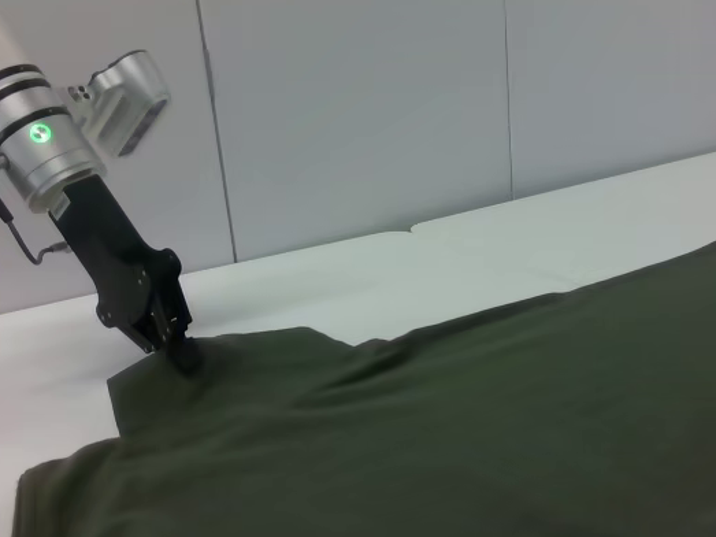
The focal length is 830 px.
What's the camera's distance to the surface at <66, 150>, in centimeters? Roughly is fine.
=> 62 centimeters.
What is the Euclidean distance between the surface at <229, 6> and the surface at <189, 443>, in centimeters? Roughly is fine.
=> 52 centimeters.
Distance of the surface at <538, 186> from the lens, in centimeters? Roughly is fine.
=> 111 centimeters.
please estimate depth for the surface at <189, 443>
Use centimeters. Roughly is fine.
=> 51 centimeters.
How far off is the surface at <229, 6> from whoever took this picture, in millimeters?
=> 869 millimeters.
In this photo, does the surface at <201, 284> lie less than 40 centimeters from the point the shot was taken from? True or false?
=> False.
